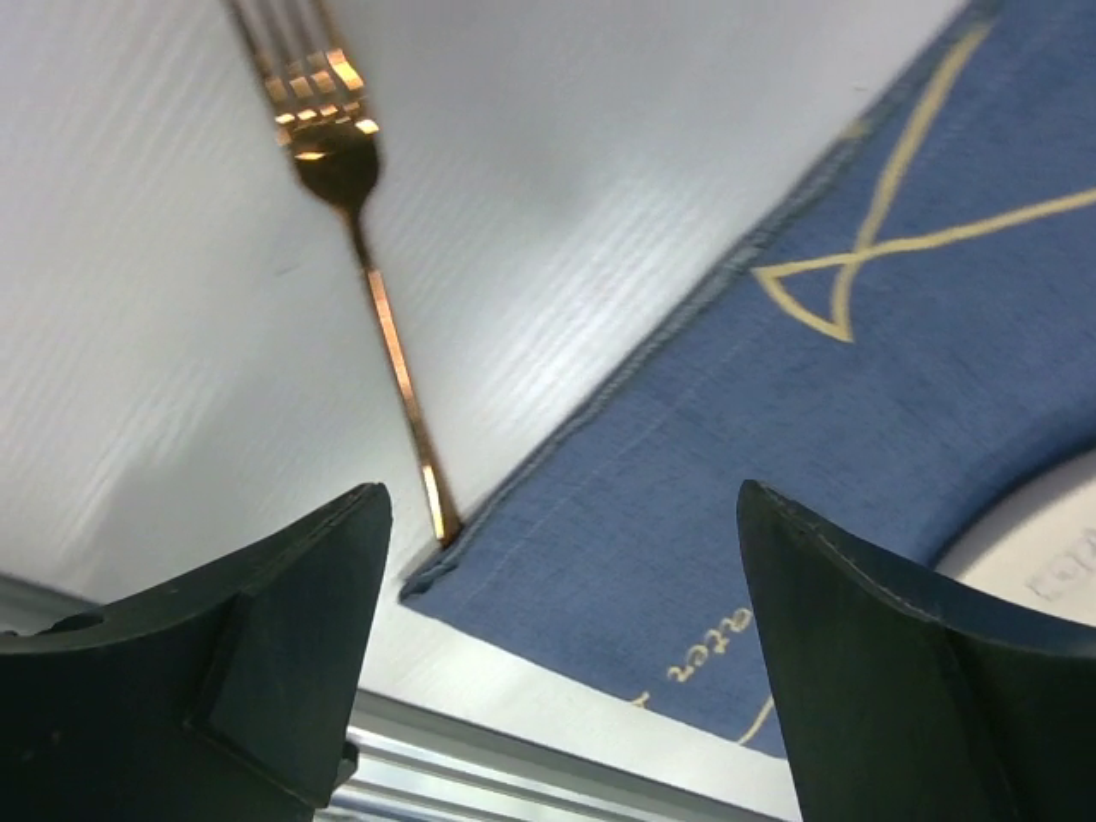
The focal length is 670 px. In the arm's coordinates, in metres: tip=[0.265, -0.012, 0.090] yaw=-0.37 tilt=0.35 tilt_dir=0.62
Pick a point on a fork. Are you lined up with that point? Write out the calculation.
Fork: at (314, 89)
Where the gripper would land: (516, 342)
Error right in the picture ~ -0.046 m
Error up in the picture ~ 0.075 m
Picture right, in the arm's axes = (cos(yaw), sin(yaw)) = (cos(-0.37), sin(-0.37)) = (0.932, -0.362)
Picture up, in the arm's axes = (-sin(yaw), cos(yaw)) = (0.362, 0.932)
Move = error right * picture right + error up * picture up = -0.046 * (0.932, -0.362) + 0.075 * (0.362, 0.932) = (-0.016, 0.087) m
New position = tip + move = (0.265, -0.012) + (-0.016, 0.087) = (0.249, 0.075) m
Distance to move = sqrt((-0.016)**2 + 0.087**2) = 0.088 m
Lined up (within 0.02 m)? 0.088 >= 0.02, so no
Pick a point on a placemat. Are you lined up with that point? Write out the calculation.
Placemat: at (884, 360)
Where the gripper would land: (516, 342)
Error right in the picture ~ 0.129 m
Error up in the picture ~ -0.018 m
Picture right, in the arm's axes = (cos(yaw), sin(yaw)) = (cos(-0.37), sin(-0.37)) = (0.932, -0.362)
Picture up, in the arm's axes = (-sin(yaw), cos(yaw)) = (0.362, 0.932)
Move = error right * picture right + error up * picture up = 0.129 * (0.932, -0.362) + (-0.018) * (0.362, 0.932) = (0.114, -0.063) m
New position = tip + move = (0.265, -0.012) + (0.114, -0.063) = (0.379, -0.075) m
Distance to move = sqrt(0.114**2 + (-0.063)**2) = 0.130 m
Lined up (within 0.02 m)? 0.130 >= 0.02, so no
